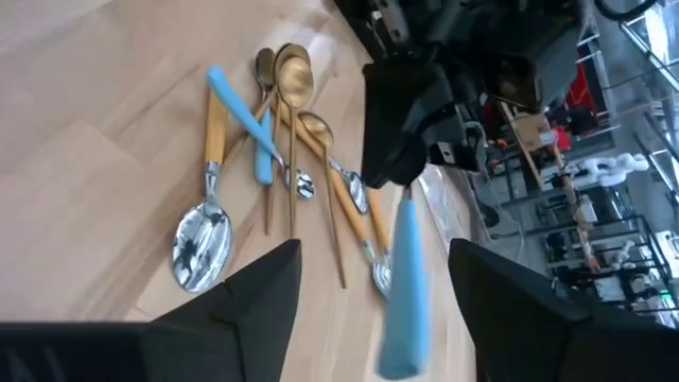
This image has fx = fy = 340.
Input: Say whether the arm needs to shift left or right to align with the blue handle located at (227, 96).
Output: Relative to the gripper, the blue handle located at (227, 96) is on the left.
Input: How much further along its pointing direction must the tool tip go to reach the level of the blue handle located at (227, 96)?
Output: Measured along the approach axis, the fingertips are short of the blue handle located at (227, 96) by 190 millimeters.
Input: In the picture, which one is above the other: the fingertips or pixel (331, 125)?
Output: In the picture, pixel (331, 125) is above the fingertips.
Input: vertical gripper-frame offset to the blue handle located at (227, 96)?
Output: For the arm to point straight at the blue handle located at (227, 96), its up/down shift in the gripper's own frame is 31 millimeters up.
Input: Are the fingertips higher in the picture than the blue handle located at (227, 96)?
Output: No.
